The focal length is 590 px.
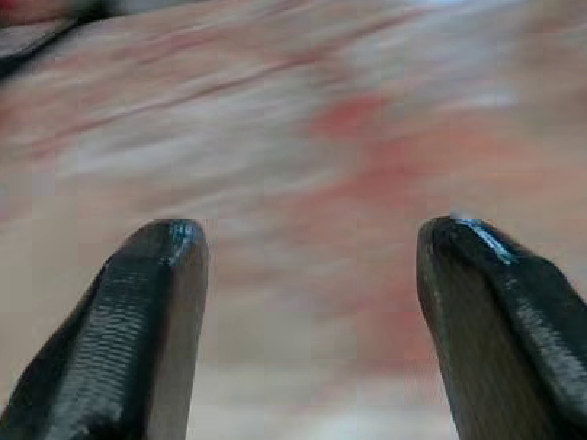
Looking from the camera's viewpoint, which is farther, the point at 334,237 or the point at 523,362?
the point at 334,237

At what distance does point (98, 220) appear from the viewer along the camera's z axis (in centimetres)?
34.0

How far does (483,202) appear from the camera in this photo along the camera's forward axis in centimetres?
28.6

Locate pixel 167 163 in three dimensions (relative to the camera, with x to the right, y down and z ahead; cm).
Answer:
(-8.2, -3.7, 38.3)

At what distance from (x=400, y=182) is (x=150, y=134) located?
0.204m

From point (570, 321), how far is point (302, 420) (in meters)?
0.149

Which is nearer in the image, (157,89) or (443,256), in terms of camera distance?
(443,256)

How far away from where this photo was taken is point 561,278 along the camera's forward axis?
0.076 meters

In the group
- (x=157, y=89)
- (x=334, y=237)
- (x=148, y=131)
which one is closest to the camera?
(x=334, y=237)

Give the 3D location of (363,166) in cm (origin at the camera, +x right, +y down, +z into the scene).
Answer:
(4.0, -3.1, 33.5)

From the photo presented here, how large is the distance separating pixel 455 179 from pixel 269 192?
0.099 m

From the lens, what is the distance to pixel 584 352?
0.064 meters

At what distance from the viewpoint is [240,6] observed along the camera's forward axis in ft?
2.495

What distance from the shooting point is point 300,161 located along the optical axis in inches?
13.84

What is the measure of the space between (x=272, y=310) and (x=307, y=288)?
0.019 meters

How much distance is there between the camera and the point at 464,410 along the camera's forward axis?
8.7 cm

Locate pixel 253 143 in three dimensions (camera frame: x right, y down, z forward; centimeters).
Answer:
(-2.6, -5.1, 38.4)

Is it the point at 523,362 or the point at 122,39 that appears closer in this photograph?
the point at 523,362

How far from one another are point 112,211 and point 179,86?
0.637 feet

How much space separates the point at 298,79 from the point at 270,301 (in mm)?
255

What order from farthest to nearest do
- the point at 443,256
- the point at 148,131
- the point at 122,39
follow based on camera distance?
the point at 122,39 > the point at 148,131 > the point at 443,256

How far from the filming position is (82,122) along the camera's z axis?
18.86 inches

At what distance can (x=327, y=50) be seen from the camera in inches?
20.10
